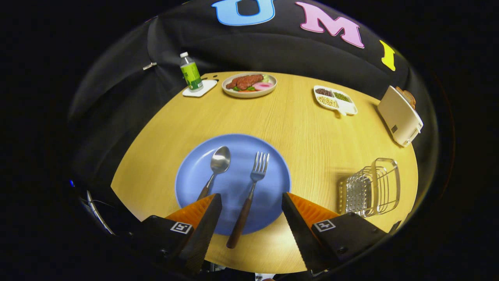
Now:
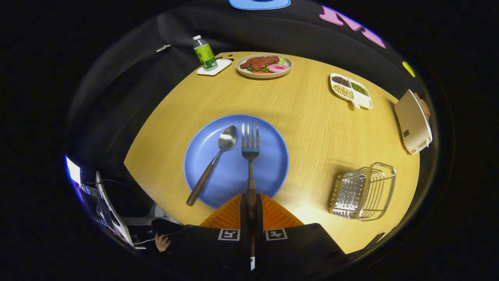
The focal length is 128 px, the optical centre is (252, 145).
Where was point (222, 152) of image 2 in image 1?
[216, 175]
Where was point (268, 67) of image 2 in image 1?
[253, 85]
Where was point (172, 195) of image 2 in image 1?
hidden
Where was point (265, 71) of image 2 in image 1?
[251, 90]
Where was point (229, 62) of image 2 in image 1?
[214, 83]
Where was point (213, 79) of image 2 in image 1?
[199, 101]
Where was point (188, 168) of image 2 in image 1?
[180, 192]
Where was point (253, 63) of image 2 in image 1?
[239, 83]
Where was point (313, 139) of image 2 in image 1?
[308, 151]
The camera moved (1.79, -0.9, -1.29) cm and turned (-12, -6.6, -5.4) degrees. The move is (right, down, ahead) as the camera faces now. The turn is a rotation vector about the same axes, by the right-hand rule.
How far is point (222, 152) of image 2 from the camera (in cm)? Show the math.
Same point in image 1: (216, 175)
Lens distortion: too large to triangulate
Depth ≈ 24.9 cm
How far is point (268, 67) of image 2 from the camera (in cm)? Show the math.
Same point in image 1: (253, 85)
Lens distortion: too large to triangulate
Depth ≈ 35.6 cm
